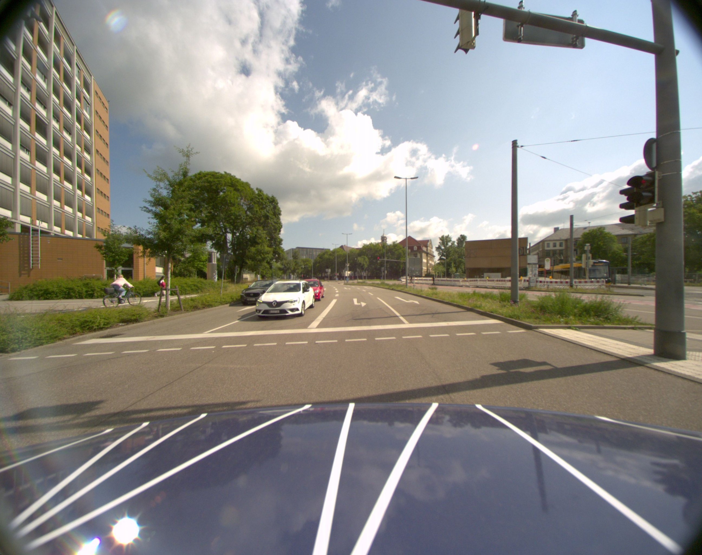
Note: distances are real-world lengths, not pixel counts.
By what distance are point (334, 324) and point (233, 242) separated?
3678 centimetres

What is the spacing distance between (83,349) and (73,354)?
1.79 feet

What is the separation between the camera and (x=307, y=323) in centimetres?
903

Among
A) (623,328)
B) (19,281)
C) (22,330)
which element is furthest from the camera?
(19,281)

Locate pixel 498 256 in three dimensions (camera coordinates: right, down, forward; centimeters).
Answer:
(2409, -389, 4068)

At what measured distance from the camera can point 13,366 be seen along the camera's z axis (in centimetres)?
516

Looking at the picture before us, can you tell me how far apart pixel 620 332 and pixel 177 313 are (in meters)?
16.4

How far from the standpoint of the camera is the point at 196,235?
11725 millimetres

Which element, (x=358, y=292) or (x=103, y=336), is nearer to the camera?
(x=103, y=336)

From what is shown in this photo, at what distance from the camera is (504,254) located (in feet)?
132

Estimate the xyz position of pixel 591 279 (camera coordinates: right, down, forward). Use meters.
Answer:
(27.36, -0.04, 28.25)

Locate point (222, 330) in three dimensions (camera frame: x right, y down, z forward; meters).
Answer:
(-4.25, 1.65, 8.09)

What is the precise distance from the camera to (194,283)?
2263 centimetres

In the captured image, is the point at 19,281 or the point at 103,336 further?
the point at 19,281

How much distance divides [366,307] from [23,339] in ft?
37.0

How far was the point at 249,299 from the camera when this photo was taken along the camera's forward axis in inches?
563

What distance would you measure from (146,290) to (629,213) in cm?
2579

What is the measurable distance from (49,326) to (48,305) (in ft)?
43.4

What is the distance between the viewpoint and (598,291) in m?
20.8

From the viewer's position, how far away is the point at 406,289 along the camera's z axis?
2476 cm

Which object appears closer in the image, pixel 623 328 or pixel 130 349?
pixel 130 349

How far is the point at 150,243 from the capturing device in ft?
33.8

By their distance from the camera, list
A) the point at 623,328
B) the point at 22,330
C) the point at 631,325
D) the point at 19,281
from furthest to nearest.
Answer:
the point at 19,281
the point at 631,325
the point at 623,328
the point at 22,330
